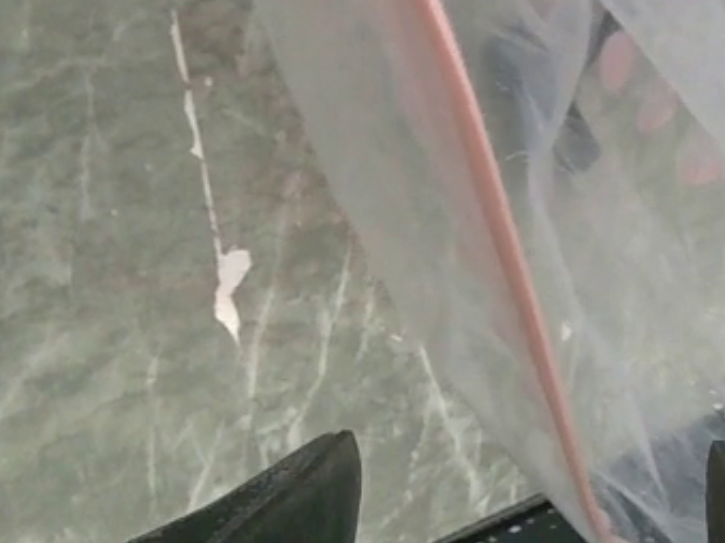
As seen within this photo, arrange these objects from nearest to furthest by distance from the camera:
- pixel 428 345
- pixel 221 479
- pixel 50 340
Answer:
pixel 50 340
pixel 221 479
pixel 428 345

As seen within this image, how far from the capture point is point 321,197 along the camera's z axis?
14.68 inches

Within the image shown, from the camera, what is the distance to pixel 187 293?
1.110 feet

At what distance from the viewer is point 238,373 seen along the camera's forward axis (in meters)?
0.347

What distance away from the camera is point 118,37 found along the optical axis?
0.333 metres

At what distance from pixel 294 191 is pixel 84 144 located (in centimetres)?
7.5

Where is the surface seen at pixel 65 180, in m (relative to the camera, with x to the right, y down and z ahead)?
(-0.090, -0.027, 0.319)

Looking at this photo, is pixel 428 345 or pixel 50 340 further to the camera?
pixel 428 345

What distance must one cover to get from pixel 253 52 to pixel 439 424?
16.6 cm

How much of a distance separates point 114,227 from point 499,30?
20.1cm

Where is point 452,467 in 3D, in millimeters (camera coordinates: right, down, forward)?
(39, 85, 401)

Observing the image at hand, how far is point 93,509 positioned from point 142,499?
0.62 inches

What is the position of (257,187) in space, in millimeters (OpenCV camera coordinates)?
(-36, -30, 357)

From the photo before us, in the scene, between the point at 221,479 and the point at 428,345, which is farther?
the point at 428,345

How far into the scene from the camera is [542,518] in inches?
16.80

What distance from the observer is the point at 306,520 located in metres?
0.117

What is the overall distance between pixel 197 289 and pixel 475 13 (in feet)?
0.607

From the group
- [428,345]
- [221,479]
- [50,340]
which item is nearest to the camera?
[50,340]

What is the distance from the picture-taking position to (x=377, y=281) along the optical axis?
1.263 feet

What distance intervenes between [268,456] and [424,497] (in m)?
0.077

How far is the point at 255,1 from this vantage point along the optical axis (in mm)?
360

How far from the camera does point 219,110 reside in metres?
0.351

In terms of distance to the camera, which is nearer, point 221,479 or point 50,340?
point 50,340
